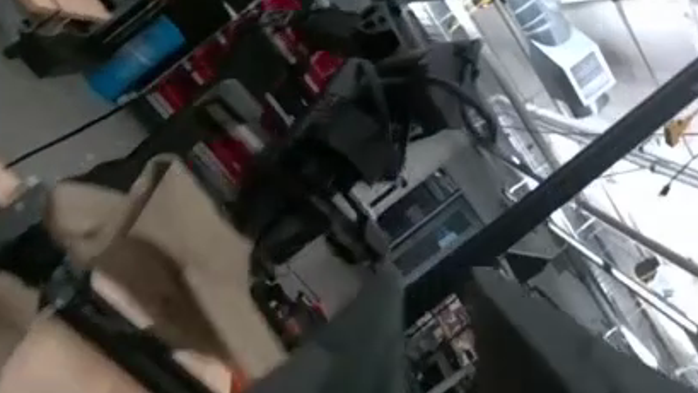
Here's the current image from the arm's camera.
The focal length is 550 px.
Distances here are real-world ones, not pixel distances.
The distance separating point (273, 181) and point (137, 35) is roughly 176.7in.
The front-to-back separation from point (359, 156) back to point (127, 385) is 12.3in.
Point (273, 181) has a depth from the camera of 15.6in.
In this image, point (589, 43) is behind point (343, 392) by roughly 157.8in.
Subtracting the depth of point (357, 72) from that of point (137, 35) gives 156.0in.
The direct distance between point (359, 156) and point (357, 72) works out to 3.4in.
A string stretched from point (343, 392) to point (589, 43) would measure 179.6in.
